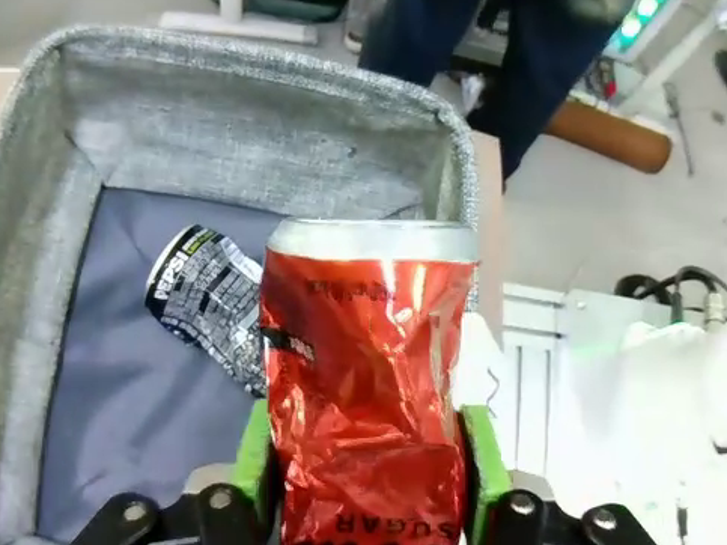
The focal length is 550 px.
How far away from the viewer does the dark printed can seen at (206, 300) sit (cm)? Answer: 25.8 cm.
Give me the direct distance from the surface at (514, 410) to the dark printed can seen at (206, 300). Measure in cm. Answer: 28.2 cm.
At what distance from the camera does the crushed red can seen at (372, 434) appear (cm)? Answer: 11.1 cm.
Checking: how far is the surface at (206, 404) from my camera right now (cm)? Answer: 27.4 cm.
